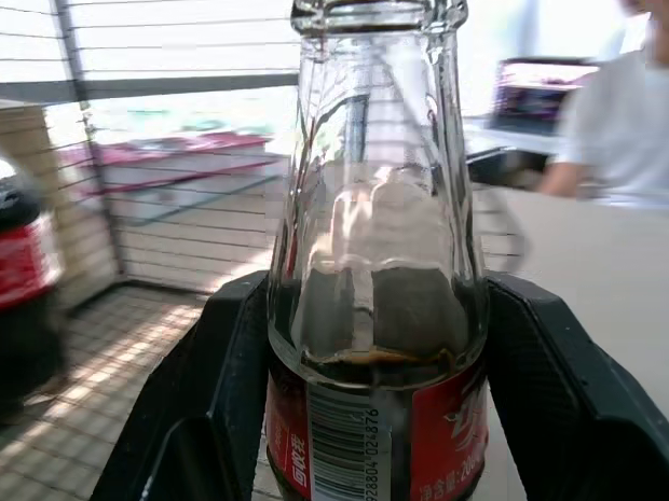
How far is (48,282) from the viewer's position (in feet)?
0.70

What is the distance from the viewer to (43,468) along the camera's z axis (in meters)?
0.21

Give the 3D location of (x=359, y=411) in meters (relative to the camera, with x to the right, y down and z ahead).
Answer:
(0.004, 0.027, 0.072)

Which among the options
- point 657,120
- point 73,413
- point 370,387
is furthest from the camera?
point 657,120

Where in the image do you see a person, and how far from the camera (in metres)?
(625, 113), 0.890 metres

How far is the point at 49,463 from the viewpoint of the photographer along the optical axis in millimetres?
209

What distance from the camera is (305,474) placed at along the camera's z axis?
79 mm

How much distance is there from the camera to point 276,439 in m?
0.08

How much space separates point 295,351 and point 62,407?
9.24 inches

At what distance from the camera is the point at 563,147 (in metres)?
0.95

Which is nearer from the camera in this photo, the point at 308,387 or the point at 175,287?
the point at 308,387

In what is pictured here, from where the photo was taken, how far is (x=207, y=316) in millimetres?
74

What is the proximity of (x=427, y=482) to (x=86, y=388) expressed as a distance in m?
0.25

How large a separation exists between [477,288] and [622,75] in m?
1.07

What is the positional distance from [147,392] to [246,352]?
16 mm

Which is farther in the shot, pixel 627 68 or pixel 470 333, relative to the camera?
pixel 627 68

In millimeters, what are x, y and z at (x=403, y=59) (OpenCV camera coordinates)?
(12, -33, 74)

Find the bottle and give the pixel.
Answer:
(371, 275)

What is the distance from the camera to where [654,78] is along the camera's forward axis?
86.7cm
